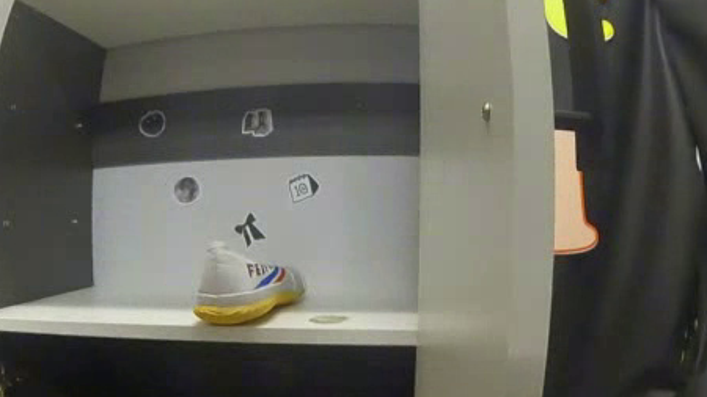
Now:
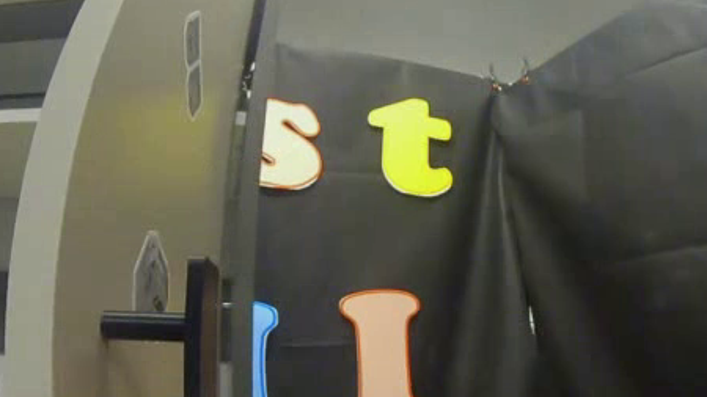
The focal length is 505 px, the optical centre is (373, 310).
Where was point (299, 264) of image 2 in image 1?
hidden
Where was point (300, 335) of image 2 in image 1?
hidden
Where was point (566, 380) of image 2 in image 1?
out of view
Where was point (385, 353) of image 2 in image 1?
[566, 180]
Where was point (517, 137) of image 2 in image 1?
out of view
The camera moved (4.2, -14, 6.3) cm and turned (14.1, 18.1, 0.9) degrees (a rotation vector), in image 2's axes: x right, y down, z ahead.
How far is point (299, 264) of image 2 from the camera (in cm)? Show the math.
In image 1: hidden, so can't triangulate
Estimated depth ≈ 88.1 cm
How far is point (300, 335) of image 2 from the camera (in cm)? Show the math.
In image 1: hidden, so can't triangulate
Estimated depth ≈ 85.6 cm
